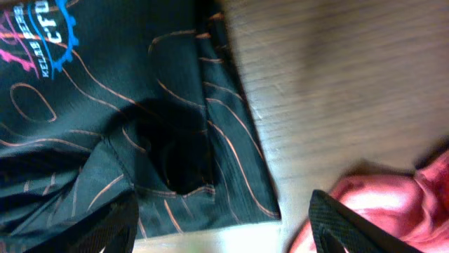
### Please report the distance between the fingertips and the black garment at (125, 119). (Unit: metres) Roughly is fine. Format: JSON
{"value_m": 0.07}

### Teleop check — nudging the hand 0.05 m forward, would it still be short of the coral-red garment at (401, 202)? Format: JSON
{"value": false}

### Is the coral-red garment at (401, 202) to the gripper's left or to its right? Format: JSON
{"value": "right"}

